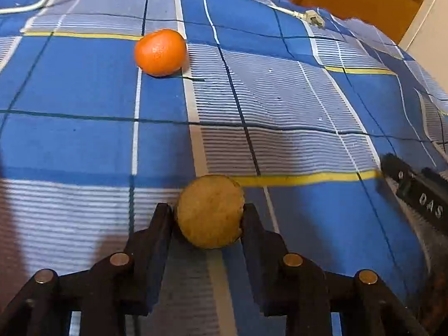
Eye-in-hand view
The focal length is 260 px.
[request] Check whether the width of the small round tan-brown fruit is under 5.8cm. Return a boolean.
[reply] true
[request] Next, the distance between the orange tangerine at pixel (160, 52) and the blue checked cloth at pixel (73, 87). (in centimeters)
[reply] About 7.1cm apart.
